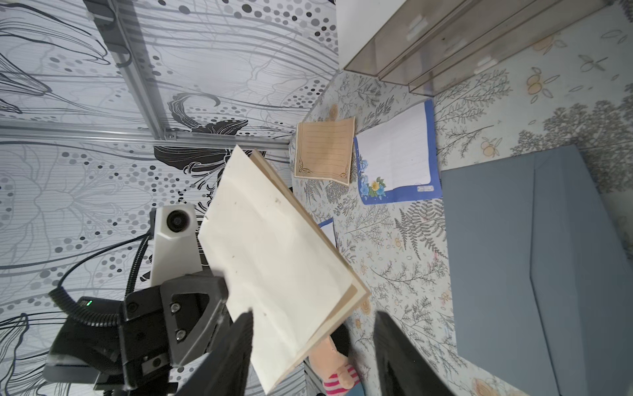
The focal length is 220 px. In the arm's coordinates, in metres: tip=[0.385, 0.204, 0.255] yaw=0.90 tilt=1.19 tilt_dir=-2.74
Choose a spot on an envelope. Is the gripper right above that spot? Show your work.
Envelope: pixel (541, 271)
Spot straight below the gripper: (566, 262)
Error right in the picture ≈ -0.016 m
Error up in the picture ≈ -0.012 m
Picture right, in the arm's axes = (cos(yaw), sin(yaw)) = (cos(0.90), sin(0.90)) = (0.622, 0.783)
Picture up, in the arm's axes = (-sin(yaw), cos(yaw)) = (-0.783, 0.622)
Move = error right · picture right + error up · picture up = -0.016 · (0.622, 0.783) + (-0.012) · (-0.783, 0.622) = (-0.001, -0.020) m
Target = tip + move = (0.385, 0.204) + (-0.001, -0.020) = (0.384, 0.184) m
Length of the move = √((-0.001)² + (-0.020)²) = 0.02002 m
Lined up (within 0.02 m)? 0.02002 ≥ 0.02, so no
